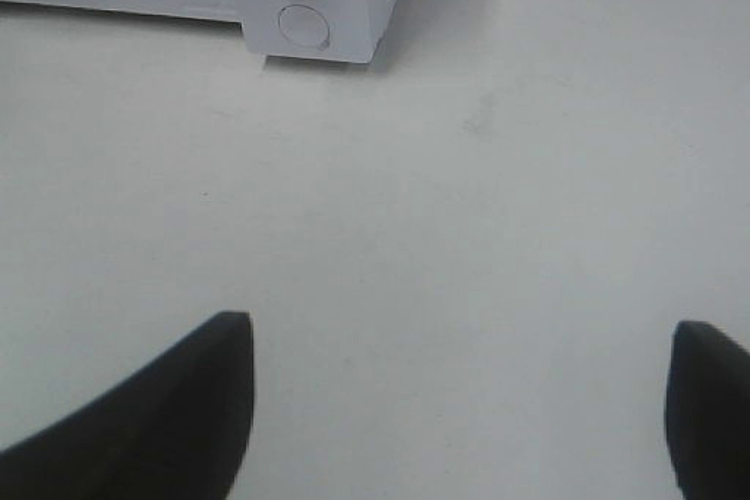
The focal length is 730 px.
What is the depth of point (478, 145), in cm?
48.9
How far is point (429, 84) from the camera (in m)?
0.533
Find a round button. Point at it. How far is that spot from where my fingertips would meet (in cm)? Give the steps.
Where the fingertips would meet: pixel (470, 368), depth ≈ 12.0 cm
Round button: pixel (303, 27), depth ≈ 51.3 cm
Forward = object depth - fingertip depth = 51.3 - 12.0 = 39.3 cm
Right of the fingertips ≈ -11.6 cm
Down from the fingertips ≈ -13.6 cm
Straight-line distance = √(forward² + right² + down²) = √(39.3² + (-11.6)² + (-13.6)²) = 43.2 cm
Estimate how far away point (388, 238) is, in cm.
43.5
